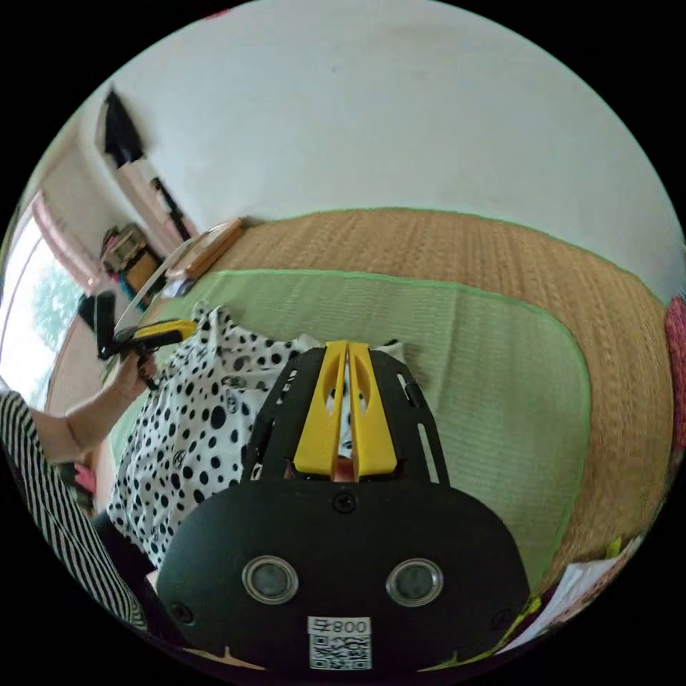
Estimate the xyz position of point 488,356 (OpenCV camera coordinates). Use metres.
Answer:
(0.178, 0.008, 0.210)

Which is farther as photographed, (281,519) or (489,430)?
(489,430)

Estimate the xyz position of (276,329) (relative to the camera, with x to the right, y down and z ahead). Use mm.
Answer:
(-117, -34, 336)

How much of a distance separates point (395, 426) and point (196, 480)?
0.33m

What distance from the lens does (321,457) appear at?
6.1 centimetres

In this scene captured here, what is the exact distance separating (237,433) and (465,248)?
49.7 centimetres

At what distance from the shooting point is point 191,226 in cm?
86.2

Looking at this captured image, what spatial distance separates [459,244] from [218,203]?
963 millimetres

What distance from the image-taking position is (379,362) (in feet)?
0.33

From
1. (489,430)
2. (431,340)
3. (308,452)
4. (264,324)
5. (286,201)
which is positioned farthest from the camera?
(286,201)

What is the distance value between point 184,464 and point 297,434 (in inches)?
12.99

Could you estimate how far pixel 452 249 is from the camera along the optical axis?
32.0cm

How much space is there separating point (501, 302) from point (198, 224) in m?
1.37

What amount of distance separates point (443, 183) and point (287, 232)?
1.484ft

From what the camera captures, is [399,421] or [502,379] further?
[502,379]

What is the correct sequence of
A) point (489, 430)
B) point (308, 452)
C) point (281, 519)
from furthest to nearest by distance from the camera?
point (489, 430) > point (308, 452) > point (281, 519)

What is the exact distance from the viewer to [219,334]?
1.196 ft

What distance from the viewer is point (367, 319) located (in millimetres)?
291

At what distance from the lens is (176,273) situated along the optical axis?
1.944ft

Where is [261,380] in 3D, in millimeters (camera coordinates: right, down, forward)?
(-126, 47, 285)

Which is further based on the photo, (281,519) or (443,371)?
(443,371)

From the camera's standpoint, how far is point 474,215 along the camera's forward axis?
0.36 m

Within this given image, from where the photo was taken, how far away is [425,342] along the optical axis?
24.5cm
